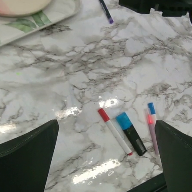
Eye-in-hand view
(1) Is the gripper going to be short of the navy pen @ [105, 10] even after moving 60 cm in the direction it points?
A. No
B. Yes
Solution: A
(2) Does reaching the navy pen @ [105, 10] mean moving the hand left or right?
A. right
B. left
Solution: B
